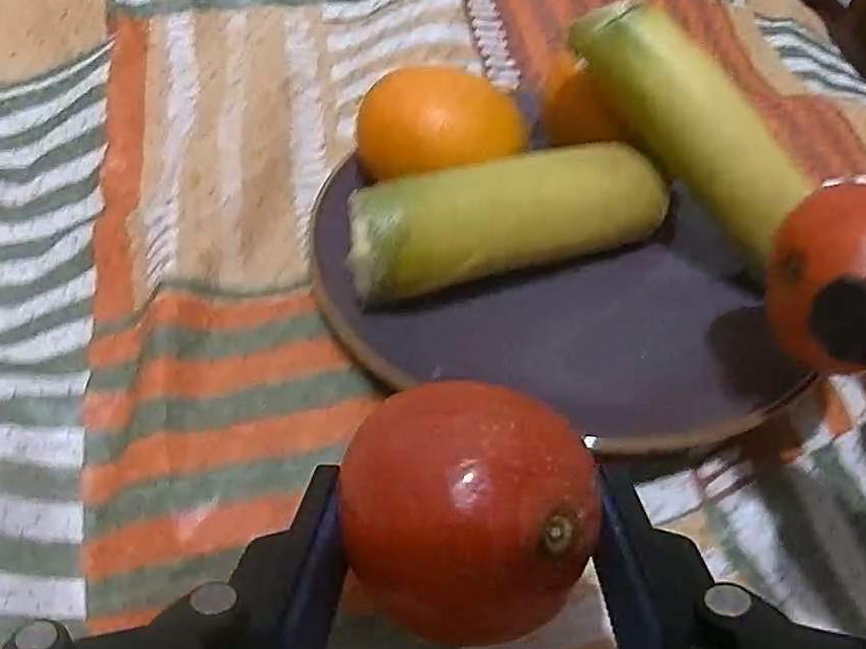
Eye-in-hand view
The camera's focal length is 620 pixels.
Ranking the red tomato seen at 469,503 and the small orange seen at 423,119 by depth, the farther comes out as the small orange.
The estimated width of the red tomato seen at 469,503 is four centimetres.
